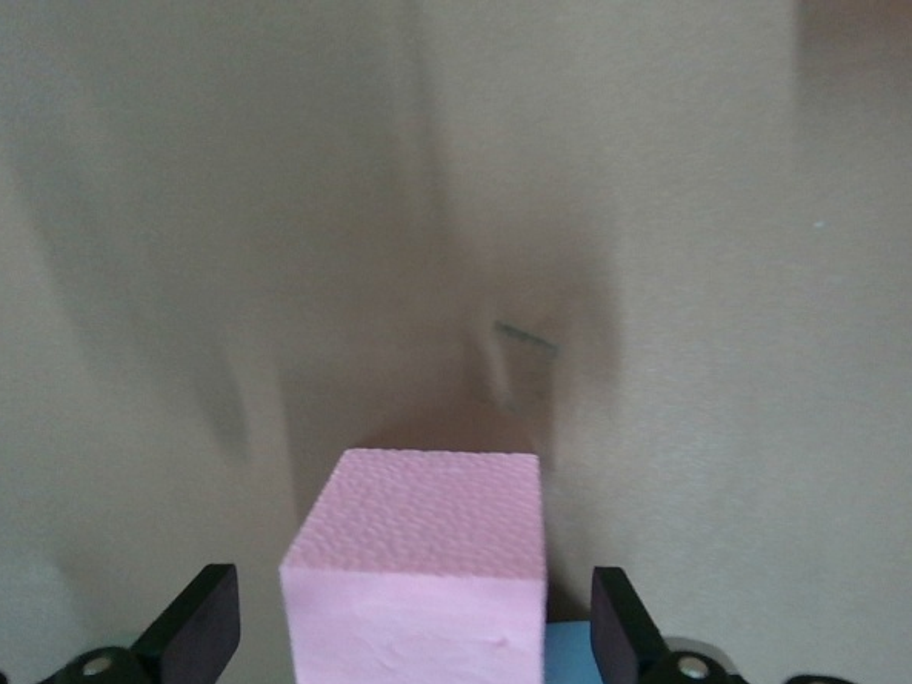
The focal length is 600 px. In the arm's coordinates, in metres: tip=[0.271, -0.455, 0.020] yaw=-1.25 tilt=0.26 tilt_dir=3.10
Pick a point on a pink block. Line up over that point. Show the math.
Pink block: pixel (416, 607)
Going straight down, the gripper lands at: (414, 600)
Gap right in the image ≈ 0.006 m
Gap up in the image ≈ 0.023 m
Image right, in the arm's axes = (cos(yaw), sin(yaw)) = (cos(-1.25), sin(-1.25)) = (0.315, -0.949)
Image up, in the arm's axes = (-sin(yaw), cos(yaw)) = (0.949, 0.315)
Move = gap right × image right + gap up × image up = 0.006 × (0.315, -0.949) + 0.023 × (0.949, 0.315) = (0.024, 0.002) m
Goal = tip + move = (0.271, -0.455) + (0.024, 0.002) = (0.295, -0.453) m
Length of the move = √(0.024² + 0.002²) = 0.024 m
Lined up already (within 0.02 m)? 0.024 ≥ 0.02, so no
